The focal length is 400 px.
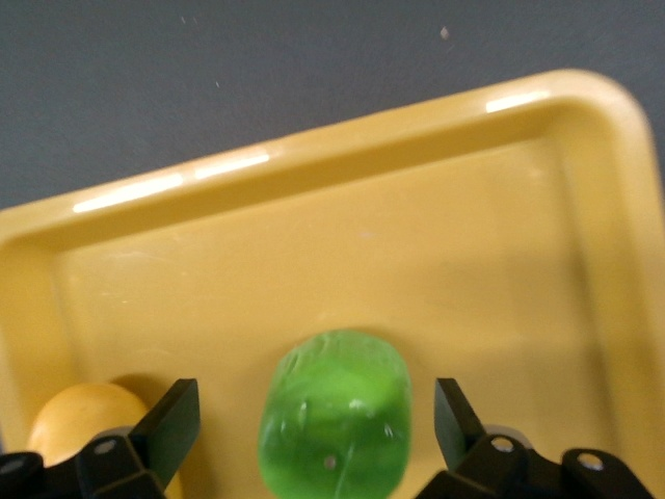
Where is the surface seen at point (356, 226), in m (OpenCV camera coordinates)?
(0.011, -0.013, 0.213)

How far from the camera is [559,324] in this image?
0.659ft

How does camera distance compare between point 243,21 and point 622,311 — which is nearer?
point 622,311

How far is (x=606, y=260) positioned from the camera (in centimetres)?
19.2

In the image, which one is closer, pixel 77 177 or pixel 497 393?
pixel 497 393

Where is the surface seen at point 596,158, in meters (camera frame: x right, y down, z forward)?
(0.122, -0.043, 0.186)

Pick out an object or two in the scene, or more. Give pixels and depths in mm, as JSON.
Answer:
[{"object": "potato", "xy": [83, 411], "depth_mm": 186}, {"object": "apple", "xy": [335, 421], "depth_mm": 152}, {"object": "tray", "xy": [313, 155], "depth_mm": 186}]

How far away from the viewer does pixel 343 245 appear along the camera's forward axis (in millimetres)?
214

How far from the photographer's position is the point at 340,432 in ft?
0.496

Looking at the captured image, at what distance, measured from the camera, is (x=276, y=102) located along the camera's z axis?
0.220m

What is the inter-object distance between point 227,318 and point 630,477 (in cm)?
18.3

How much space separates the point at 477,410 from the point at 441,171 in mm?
127

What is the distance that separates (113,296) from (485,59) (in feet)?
0.782

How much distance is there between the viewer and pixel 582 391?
0.204 meters

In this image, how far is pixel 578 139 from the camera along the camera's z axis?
191 mm

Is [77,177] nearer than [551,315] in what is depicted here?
No

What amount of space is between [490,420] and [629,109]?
16.1 centimetres

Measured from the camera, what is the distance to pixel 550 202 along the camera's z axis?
0.653 feet
